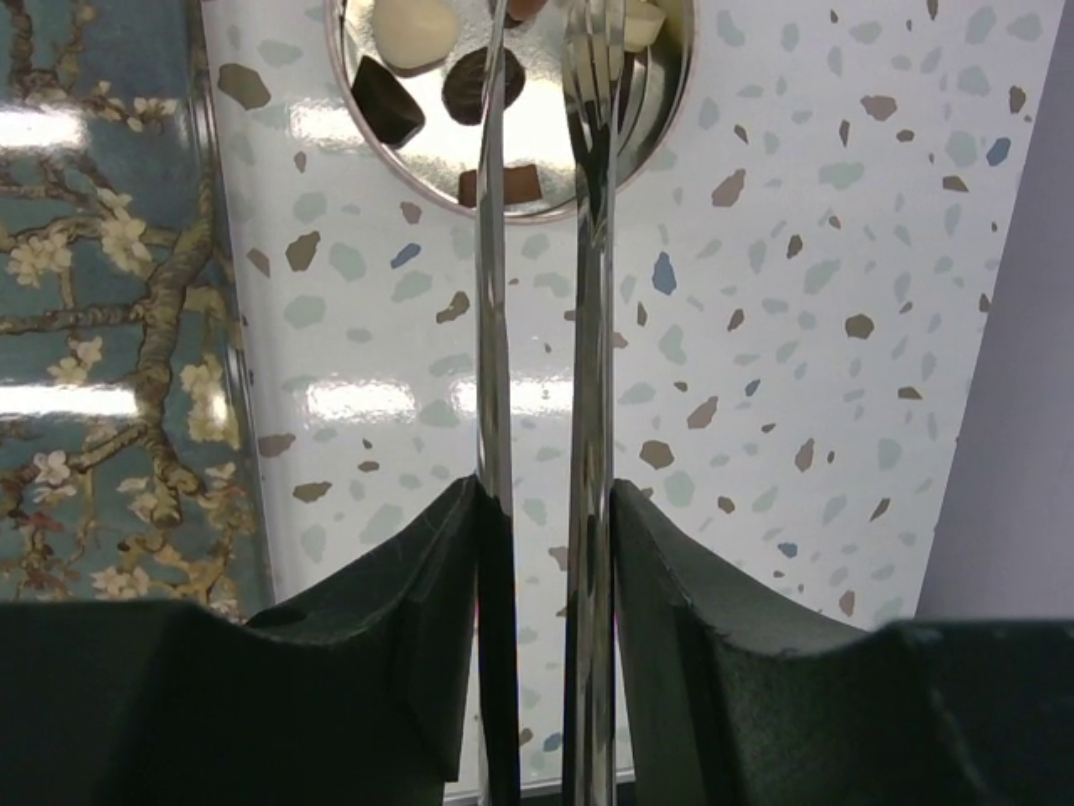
<question>open gripper how much for the dark chocolate located at (x=390, y=108)?
Options: 0.094 m | 0.022 m | 0.011 m | 0.045 m</question>
<answer>0.022 m</answer>
